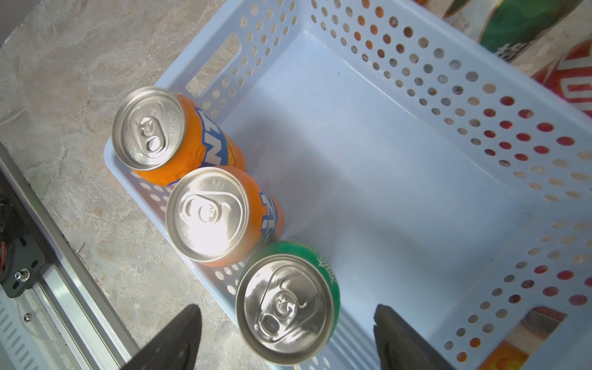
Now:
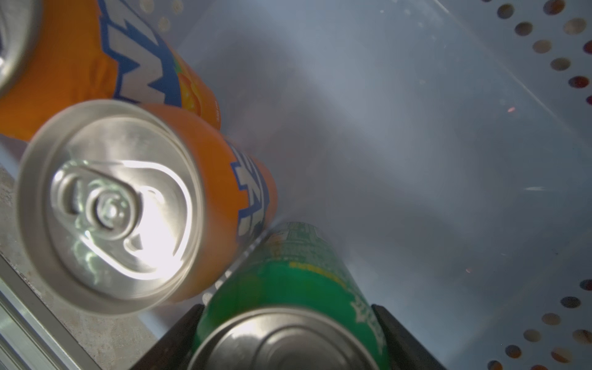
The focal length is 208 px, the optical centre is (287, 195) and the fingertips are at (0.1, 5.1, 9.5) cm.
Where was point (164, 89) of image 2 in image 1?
[221, 155]
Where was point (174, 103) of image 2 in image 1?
[225, 162]
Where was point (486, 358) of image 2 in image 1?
[445, 339]
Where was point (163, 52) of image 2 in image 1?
[221, 137]
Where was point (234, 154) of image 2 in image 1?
[260, 188]
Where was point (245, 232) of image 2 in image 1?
[265, 227]
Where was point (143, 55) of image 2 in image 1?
[215, 141]
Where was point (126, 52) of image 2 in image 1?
[209, 141]
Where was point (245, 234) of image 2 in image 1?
[265, 229]
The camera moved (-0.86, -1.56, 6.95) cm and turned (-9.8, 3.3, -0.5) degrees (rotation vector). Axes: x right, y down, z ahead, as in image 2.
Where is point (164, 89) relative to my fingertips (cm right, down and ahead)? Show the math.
Same point in image 1: (221, 155)
Lens distortion: small
With the camera's turn undone = (221, 155) rotated by (9.8, -3.3, 0.5) degrees = (204, 114)
Shift in x = 204 - 164 = 40 px
Pixels from centre = 204 - 287 = -83 px
Depth = (focal length * move right - pixels from centre * move ahead) / shift = (208 * (-0.86) - (-83) * 6.95) / 40 = (-178.88 - (-576.85)) / 40 = 397.97 / 40 = 9.9 cm
Right of the camera: about -5.9 cm
Down from the camera: about -4.7 cm
From the fingertips = (right, down, depth) - fingertips = (-5.9, -4.7, 9.9) - (0.1, 5.1, 9.5) = (-6.0, -9.8, 0.4) cm
Between the fingers? no
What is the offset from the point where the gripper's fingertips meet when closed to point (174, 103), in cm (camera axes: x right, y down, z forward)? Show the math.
Same point in image 1: (225, 162)
Lens distortion: small
With the camera's turn undone = (225, 162) rotated by (9.8, -3.3, 0.5) degrees = (209, 122)
Shift in x = 209 - 174 = 35 px
Pixels from centre = 209 - 287 = -78 px
Depth = (focal length * move right - pixels from centre * move ahead) / shift = (208 * (-0.86) - (-78) * 6.95) / 35 = (-178.88 - (-542.1)) / 35 = 363.22 / 35 = 10.4 cm
Right of the camera: about -5.6 cm
Down from the camera: about -4.3 cm
From the fingertips = (right, down, depth) - fingertips = (-5.6, -4.3, 10.4) - (0.1, 5.1, 9.5) = (-5.7, -9.4, 0.9) cm
Between the fingers? no
